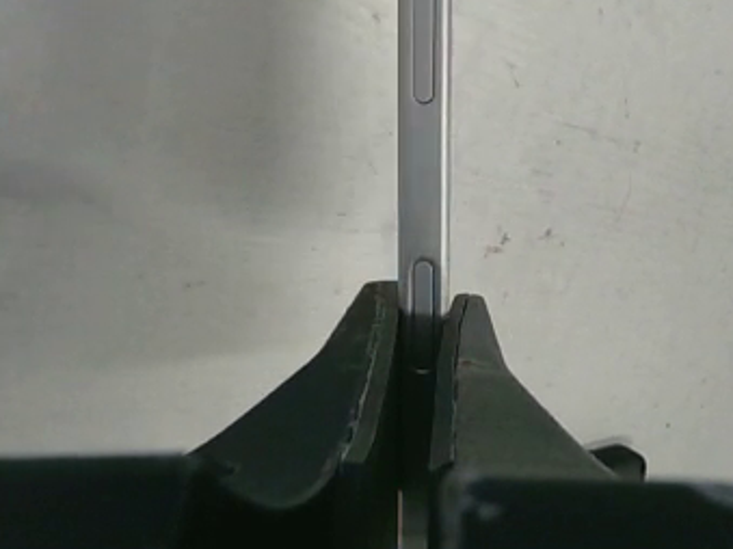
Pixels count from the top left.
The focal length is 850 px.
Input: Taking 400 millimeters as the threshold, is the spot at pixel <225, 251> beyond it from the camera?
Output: no
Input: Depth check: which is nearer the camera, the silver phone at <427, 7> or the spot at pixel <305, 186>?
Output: the silver phone at <427, 7>
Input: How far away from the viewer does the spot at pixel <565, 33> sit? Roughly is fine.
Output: around 29 centimeters
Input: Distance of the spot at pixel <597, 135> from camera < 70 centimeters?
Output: yes
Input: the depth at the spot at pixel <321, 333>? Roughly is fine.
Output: around 28 centimeters
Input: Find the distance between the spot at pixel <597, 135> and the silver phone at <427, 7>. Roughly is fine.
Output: around 21 centimeters
